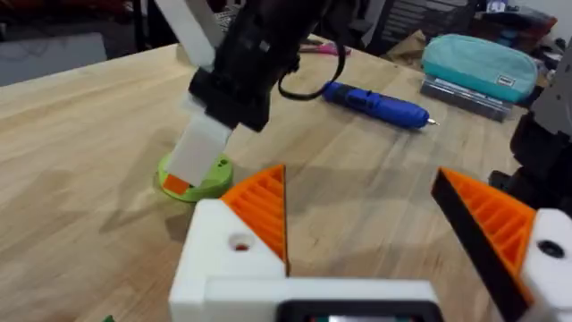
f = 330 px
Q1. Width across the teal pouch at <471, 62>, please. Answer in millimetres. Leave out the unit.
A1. 115

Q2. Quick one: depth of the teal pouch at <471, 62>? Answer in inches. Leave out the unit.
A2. 28.6

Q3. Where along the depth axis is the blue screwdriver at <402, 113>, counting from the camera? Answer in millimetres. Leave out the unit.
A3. 593

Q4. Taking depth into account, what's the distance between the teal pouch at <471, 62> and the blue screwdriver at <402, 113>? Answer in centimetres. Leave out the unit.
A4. 27.9

